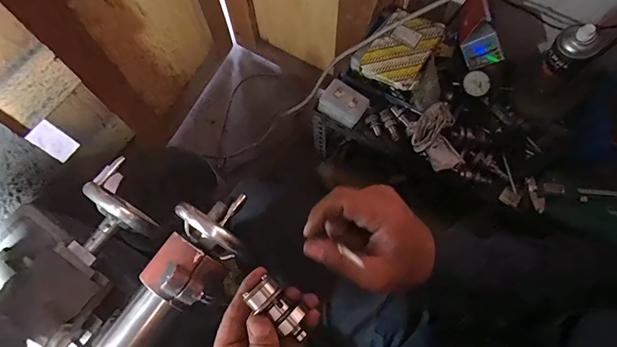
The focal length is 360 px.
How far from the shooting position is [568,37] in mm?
559

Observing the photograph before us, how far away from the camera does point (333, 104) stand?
0.701 meters

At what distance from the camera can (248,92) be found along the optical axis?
1311 millimetres

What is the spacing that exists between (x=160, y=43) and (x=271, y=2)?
1.202 feet

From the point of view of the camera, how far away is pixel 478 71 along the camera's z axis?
2.269 ft

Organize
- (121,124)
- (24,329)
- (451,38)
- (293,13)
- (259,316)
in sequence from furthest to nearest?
(293,13)
(121,124)
(451,38)
(24,329)
(259,316)

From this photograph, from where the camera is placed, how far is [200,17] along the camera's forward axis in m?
1.191

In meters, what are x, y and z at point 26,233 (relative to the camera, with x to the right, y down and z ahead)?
(-0.497, 0.105, 0.627)

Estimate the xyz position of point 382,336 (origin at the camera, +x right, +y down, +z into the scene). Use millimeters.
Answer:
(97, 211, 463)

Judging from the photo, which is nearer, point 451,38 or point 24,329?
point 24,329

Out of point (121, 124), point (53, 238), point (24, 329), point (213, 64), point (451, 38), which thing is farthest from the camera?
point (213, 64)

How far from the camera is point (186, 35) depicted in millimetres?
1173

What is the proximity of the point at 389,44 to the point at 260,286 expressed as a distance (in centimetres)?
57.4

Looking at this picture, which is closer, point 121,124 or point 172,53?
point 121,124

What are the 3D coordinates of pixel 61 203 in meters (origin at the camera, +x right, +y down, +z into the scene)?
(-0.522, 0.063, 0.750)

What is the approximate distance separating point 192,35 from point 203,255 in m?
1.013

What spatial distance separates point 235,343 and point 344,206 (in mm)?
141

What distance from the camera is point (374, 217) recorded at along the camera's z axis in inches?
11.01

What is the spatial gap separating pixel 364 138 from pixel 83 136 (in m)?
0.611

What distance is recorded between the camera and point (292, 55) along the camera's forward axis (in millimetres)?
1319

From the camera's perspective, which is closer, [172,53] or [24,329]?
[24,329]

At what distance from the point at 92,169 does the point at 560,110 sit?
1007 millimetres

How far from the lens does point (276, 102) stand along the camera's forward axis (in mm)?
1188
